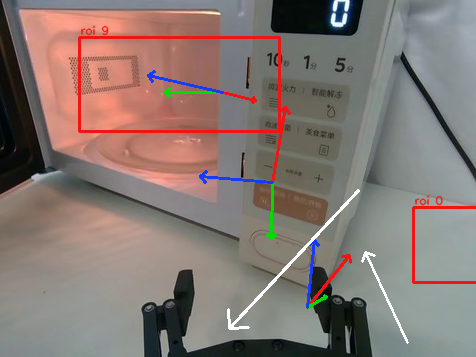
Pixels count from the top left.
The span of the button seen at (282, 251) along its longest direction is 6 centimetres.
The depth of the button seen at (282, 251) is 25 centimetres.
